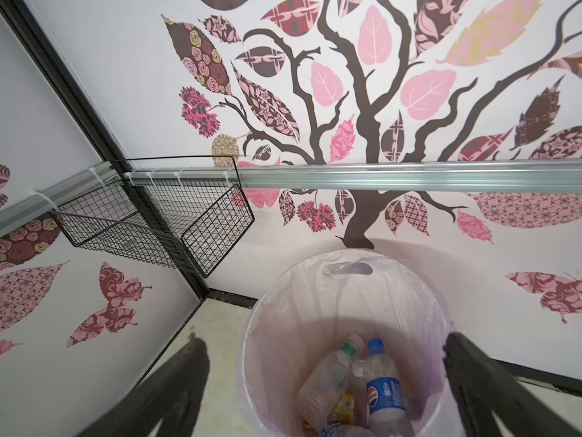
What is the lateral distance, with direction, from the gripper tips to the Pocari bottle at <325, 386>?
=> Right 0.2 centimetres.
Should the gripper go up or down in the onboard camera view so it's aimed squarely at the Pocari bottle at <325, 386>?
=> Down.
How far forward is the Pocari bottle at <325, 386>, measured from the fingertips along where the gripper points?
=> ~20.7 centimetres.
